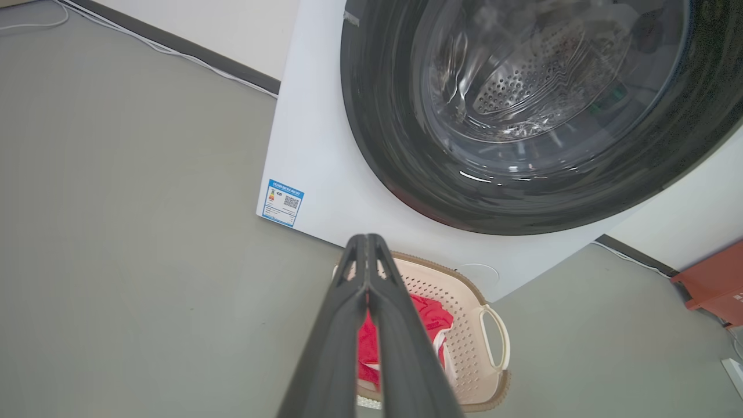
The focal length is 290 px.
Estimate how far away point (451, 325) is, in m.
0.518
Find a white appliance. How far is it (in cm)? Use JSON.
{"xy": [326, 198], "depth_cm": 54.1}
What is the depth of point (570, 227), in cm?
45.6
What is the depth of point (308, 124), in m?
0.443
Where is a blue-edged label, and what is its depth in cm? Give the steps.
Location: (282, 204)
Edge pixels: (265, 197), (298, 209)
Apparent span = √((298 - 265)² + (209 - 197)²) = 35 px
Real span ≈ 6.9 cm
Distance = focal length · real span / apparent span = 290 · 6.9 / 35 = 57.2 cm
